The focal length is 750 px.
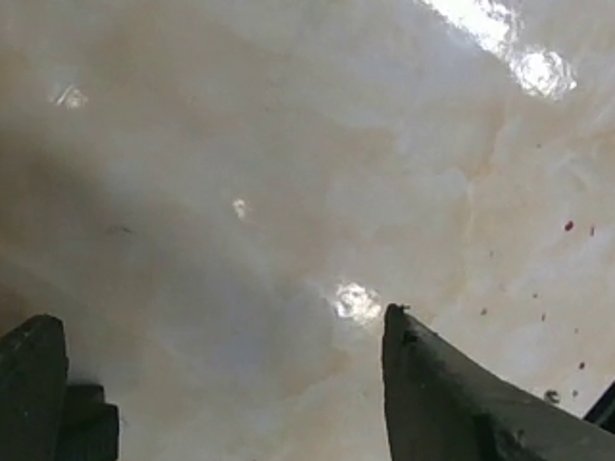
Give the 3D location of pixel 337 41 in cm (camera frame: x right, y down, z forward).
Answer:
(0.6, -4.1, 16.5)

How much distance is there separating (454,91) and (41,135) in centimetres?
9.2

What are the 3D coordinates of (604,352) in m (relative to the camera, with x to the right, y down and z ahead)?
(0.074, 0.031, 0.199)

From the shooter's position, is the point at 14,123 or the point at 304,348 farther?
the point at 304,348

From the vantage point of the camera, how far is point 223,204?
167mm

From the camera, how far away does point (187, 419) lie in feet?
0.584

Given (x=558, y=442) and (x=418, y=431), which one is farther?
(x=418, y=431)

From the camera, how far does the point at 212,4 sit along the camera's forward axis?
0.157m

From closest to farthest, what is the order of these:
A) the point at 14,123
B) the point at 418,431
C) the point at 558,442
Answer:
the point at 558,442
the point at 418,431
the point at 14,123

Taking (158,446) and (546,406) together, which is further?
(158,446)

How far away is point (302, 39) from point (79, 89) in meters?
0.049

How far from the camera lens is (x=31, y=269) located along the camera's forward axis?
0.161 meters

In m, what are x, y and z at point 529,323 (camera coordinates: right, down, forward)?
(0.054, 0.023, 0.192)

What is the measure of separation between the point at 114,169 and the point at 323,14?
5.6cm

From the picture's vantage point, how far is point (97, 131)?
157 mm

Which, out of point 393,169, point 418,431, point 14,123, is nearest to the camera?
point 418,431

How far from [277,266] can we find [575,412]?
0.089m

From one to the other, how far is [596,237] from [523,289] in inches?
0.84

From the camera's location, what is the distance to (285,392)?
182mm

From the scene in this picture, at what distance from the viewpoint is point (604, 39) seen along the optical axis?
0.178 metres

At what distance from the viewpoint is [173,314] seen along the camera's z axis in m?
0.171

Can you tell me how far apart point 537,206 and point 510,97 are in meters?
0.027

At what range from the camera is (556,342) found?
7.68 inches
